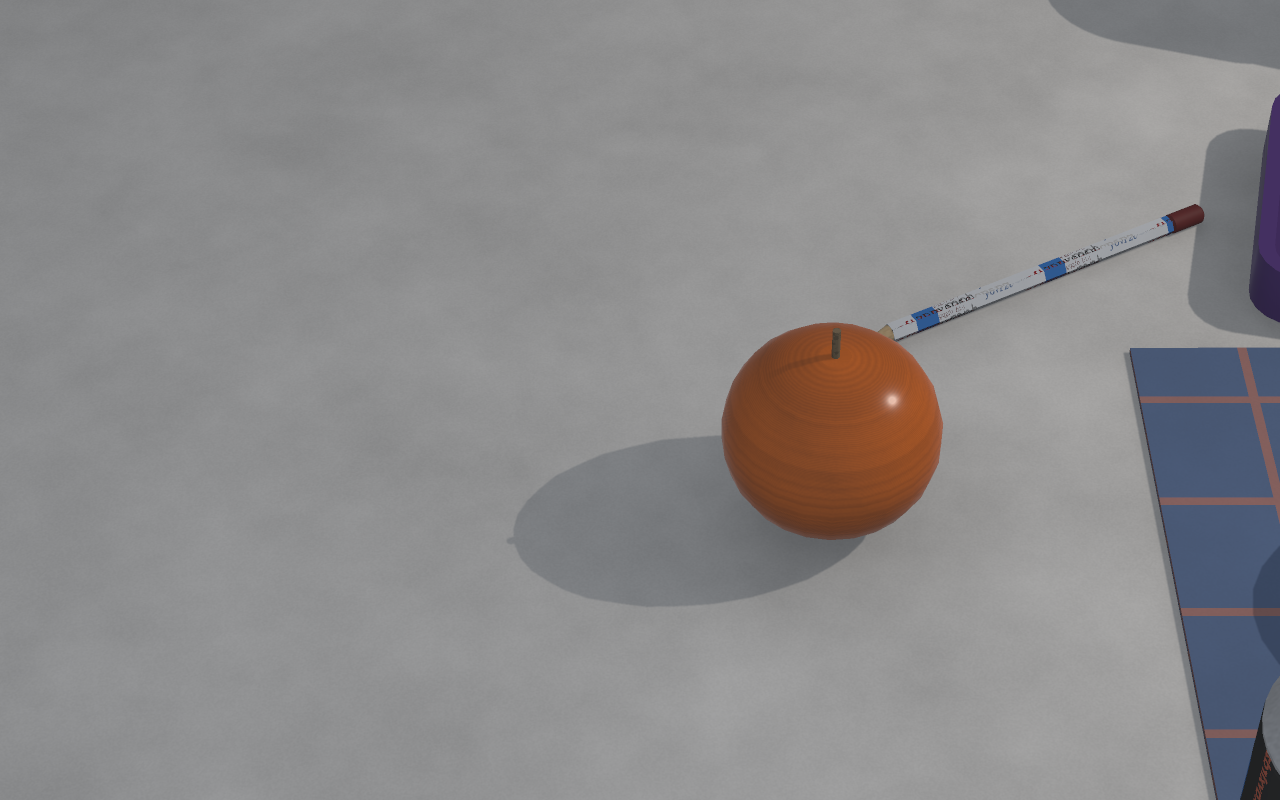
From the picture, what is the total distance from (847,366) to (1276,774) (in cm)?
22.5

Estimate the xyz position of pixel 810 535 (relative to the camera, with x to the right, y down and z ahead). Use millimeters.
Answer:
(51, 41, 715)

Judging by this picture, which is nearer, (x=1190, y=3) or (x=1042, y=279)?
(x=1042, y=279)

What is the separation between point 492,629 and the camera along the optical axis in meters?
0.71

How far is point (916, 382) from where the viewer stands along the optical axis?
706 millimetres

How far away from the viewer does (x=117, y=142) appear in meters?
0.89

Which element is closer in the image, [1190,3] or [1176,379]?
[1176,379]

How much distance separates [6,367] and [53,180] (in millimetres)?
101

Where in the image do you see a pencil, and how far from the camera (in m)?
[1043,273], 0.813 m

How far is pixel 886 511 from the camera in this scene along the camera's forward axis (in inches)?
27.73

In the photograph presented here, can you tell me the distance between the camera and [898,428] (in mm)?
695

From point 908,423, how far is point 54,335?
0.30 m

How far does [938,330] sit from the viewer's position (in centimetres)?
80.1

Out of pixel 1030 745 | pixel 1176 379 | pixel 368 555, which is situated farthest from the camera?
pixel 1176 379

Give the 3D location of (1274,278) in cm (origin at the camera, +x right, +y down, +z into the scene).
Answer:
(21.1, -4.0, 78.9)

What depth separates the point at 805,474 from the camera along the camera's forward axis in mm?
694

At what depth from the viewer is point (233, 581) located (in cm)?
72.5
